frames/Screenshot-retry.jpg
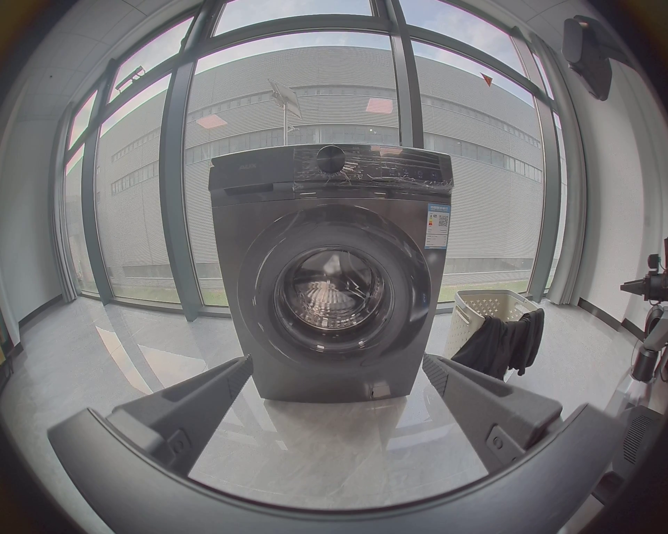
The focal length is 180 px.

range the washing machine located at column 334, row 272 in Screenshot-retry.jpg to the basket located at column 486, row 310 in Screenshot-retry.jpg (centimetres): 84.7
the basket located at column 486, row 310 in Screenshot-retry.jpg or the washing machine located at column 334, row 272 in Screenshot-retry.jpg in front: washing machine
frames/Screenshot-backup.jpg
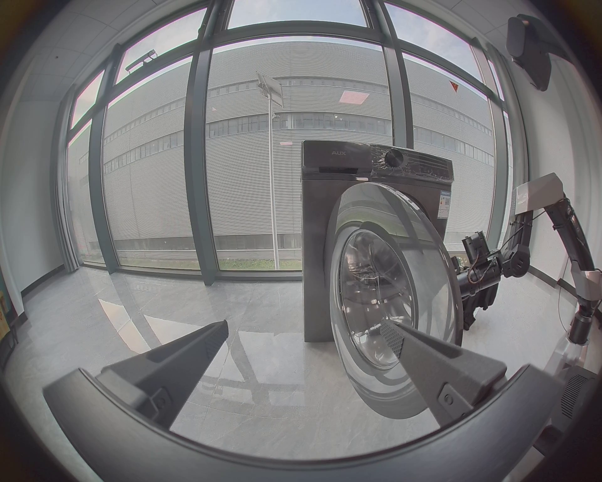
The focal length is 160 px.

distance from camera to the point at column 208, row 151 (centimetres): 99.4
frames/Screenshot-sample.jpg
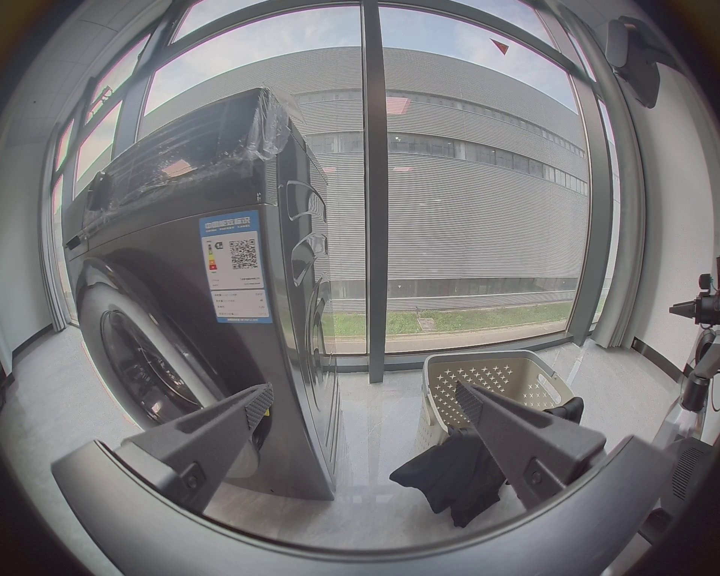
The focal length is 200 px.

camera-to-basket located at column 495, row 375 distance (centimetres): 49.5
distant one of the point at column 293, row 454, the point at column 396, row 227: point at column 396, row 227
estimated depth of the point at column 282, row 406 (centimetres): 22.0
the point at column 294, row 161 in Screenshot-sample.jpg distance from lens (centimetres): 21.0
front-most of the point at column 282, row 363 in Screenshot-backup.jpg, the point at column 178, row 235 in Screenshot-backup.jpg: point at column 282, row 363 in Screenshot-backup.jpg
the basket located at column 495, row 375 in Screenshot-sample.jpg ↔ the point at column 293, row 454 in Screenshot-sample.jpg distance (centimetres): 58.2
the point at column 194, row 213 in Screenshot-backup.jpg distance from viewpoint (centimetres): 98.6
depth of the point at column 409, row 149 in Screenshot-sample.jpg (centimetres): 67.4
